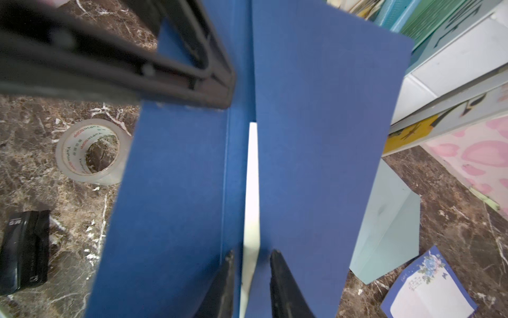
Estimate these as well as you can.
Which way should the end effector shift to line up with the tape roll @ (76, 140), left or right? left
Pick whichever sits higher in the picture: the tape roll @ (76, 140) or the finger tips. the tape roll @ (76, 140)
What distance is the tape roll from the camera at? 11.6 inches
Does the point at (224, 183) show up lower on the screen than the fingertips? no
